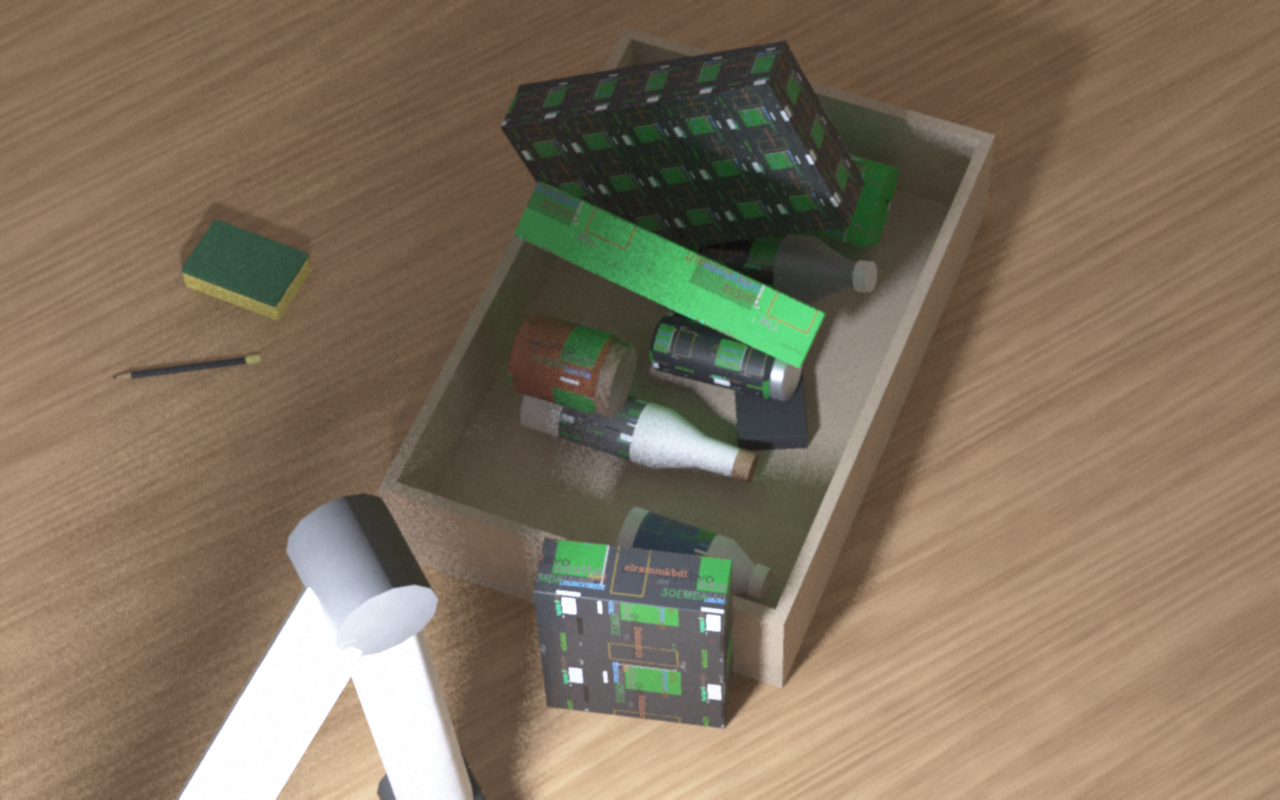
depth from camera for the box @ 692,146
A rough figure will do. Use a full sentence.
The box @ 692,146 appears at a camera distance of 2.8 metres.
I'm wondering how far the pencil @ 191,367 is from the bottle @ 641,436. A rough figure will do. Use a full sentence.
Measured in 3D, the distance from the bottle @ 641,436 to the pencil @ 191,367 is 0.5 metres.
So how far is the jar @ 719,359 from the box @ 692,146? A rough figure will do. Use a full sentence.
Going straight from the jar @ 719,359 to the box @ 692,146 covers 0.2 metres.
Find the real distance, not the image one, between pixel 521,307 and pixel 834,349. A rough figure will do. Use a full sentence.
Pixel 834,349 lies at a distance from pixel 521,307 of about 0.3 metres.
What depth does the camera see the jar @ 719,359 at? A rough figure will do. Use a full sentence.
The depth of the jar @ 719,359 is 2.8 metres.
